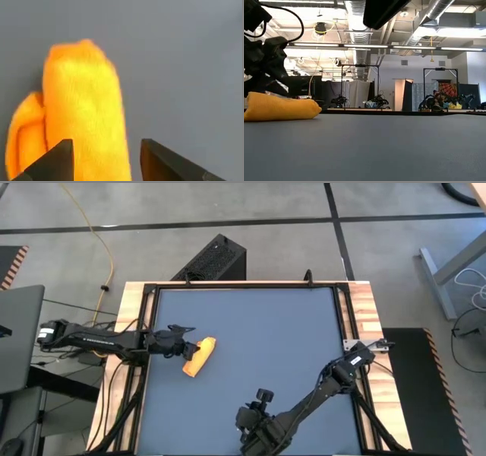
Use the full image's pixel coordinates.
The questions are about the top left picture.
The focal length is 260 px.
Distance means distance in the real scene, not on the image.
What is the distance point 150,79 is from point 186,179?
21.5 centimetres

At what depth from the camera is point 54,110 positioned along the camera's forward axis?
150 mm

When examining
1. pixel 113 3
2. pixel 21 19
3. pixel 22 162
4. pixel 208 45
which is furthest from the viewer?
pixel 208 45

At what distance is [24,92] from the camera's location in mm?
174

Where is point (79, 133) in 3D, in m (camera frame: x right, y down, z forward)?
(-0.024, 0.025, 0.146)

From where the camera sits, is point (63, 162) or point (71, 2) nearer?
point (63, 162)

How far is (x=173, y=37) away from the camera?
1.145 feet

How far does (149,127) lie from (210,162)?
0.102m

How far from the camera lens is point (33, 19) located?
0.202 meters

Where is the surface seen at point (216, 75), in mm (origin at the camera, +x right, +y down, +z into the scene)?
(134, -21, 392)

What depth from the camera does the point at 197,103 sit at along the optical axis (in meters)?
0.333

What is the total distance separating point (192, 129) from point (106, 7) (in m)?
0.165

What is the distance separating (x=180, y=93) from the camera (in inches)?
12.35

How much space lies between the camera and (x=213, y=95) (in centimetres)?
36.7

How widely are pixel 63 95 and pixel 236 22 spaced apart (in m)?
0.437

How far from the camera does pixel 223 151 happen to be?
13.16 inches

